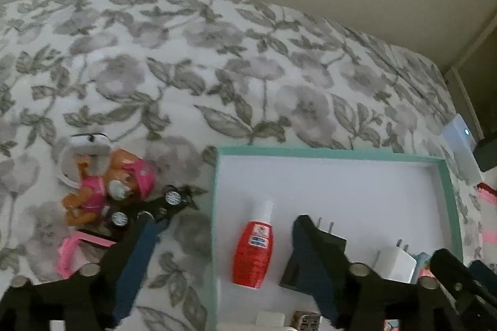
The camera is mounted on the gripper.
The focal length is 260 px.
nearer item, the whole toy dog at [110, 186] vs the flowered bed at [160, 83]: The whole toy dog
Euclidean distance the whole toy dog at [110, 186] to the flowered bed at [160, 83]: 5.0 inches
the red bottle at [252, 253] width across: 1.1 inches
